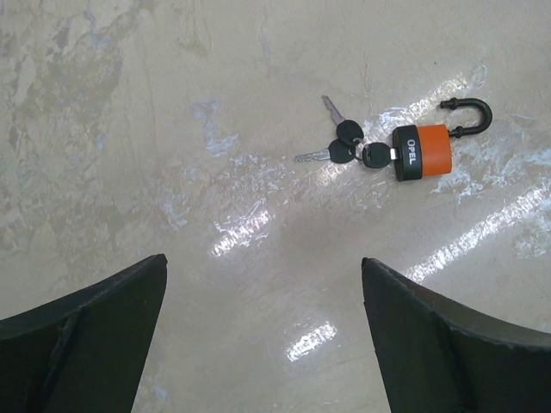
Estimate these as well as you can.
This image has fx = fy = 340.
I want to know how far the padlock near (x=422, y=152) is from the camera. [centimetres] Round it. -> 27
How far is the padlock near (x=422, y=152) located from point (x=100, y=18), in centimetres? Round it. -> 33
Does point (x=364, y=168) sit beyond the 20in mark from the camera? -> No.
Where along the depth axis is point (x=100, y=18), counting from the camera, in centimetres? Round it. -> 33
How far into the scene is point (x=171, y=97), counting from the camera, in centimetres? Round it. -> 32
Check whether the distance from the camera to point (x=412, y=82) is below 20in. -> Yes.
